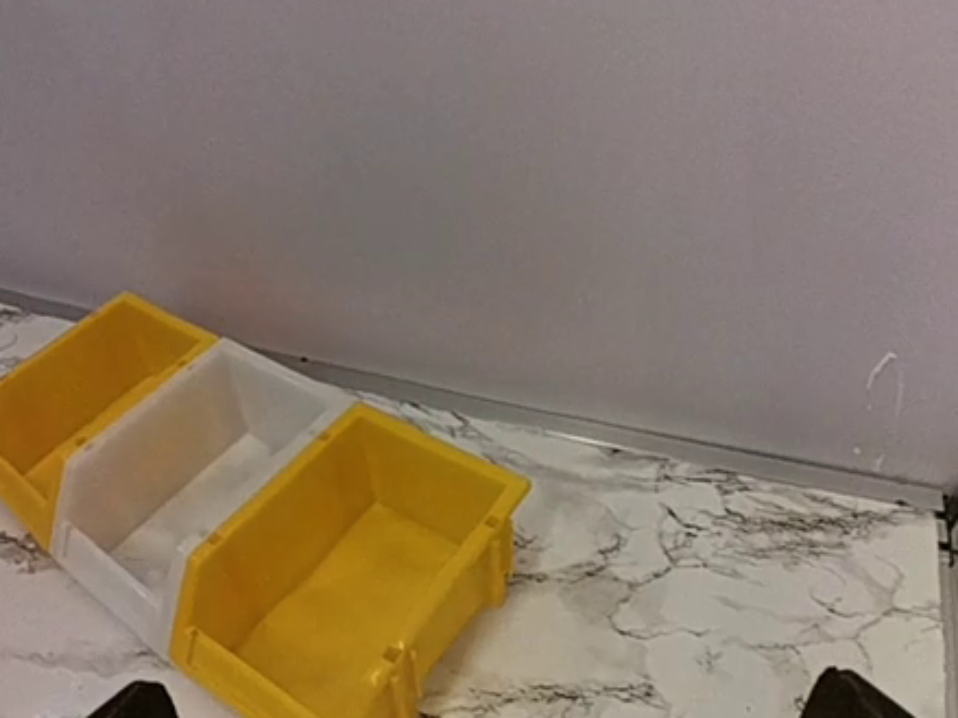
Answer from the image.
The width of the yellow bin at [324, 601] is 12 centimetres.
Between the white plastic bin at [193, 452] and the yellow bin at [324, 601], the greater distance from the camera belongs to the white plastic bin.
